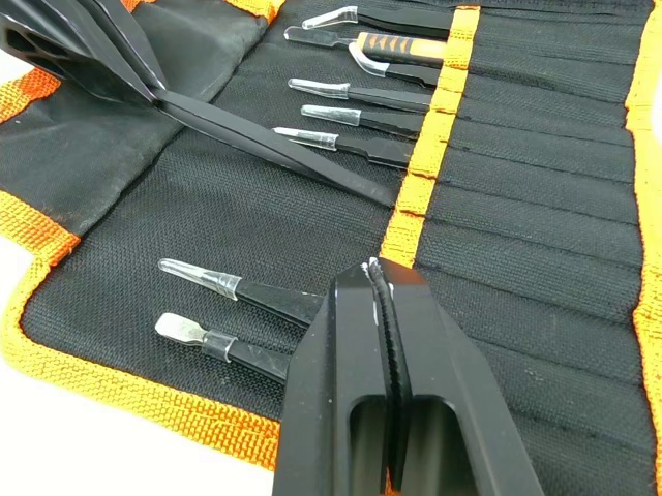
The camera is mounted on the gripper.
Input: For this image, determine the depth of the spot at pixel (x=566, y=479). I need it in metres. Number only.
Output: 0.084
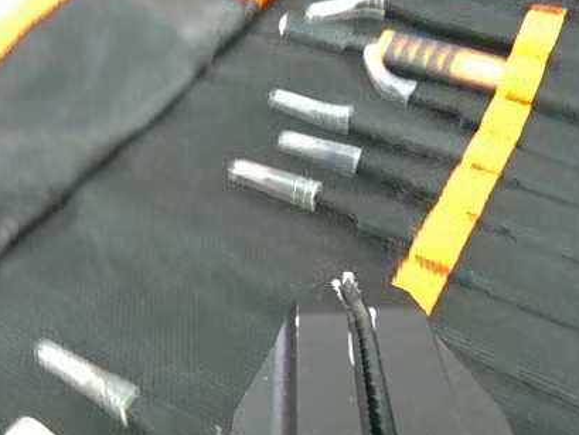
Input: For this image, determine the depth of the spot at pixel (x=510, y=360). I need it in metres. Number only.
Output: 0.104
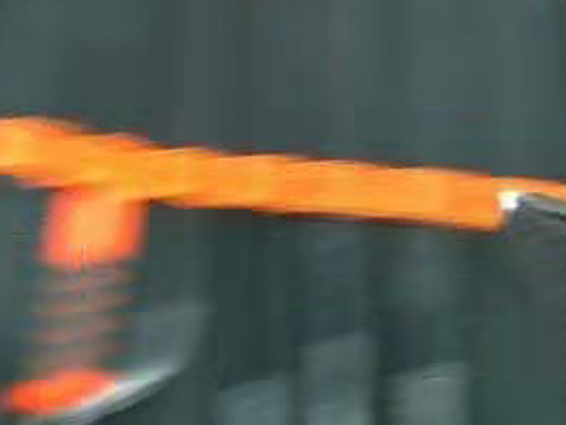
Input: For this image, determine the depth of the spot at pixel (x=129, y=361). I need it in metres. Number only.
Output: 0.147
